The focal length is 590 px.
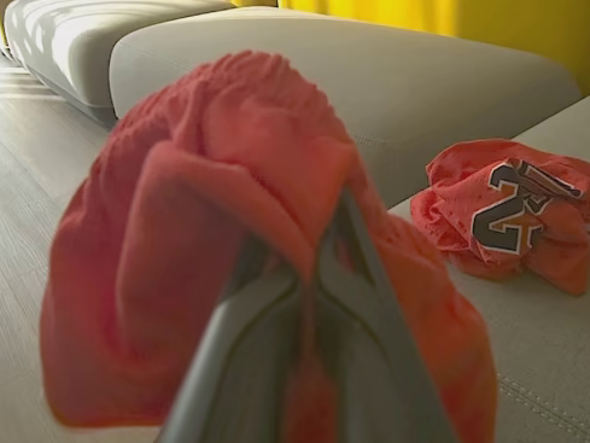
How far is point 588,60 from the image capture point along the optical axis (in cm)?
114.3

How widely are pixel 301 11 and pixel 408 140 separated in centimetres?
104.3

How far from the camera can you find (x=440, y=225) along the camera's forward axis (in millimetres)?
588

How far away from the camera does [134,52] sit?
1.56m

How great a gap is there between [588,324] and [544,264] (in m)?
0.06

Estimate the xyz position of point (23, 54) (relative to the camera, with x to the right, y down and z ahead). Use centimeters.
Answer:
(-113.2, -69.2, 241.9)

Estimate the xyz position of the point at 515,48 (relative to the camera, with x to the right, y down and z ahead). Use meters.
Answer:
(0.483, -0.376, 1.232)

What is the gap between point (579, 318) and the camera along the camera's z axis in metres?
0.51

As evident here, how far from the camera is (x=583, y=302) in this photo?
1.695 ft

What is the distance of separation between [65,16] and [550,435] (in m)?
2.03

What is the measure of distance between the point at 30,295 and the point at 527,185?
3.485ft

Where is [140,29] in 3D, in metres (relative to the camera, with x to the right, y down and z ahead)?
(-0.445, -0.547, 1.645)

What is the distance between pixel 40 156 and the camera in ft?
6.11

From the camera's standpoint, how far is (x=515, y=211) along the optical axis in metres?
0.51

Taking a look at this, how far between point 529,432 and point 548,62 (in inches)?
34.66

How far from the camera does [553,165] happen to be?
1.735ft

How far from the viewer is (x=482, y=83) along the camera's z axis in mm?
1028

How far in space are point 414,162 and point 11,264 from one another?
940 mm
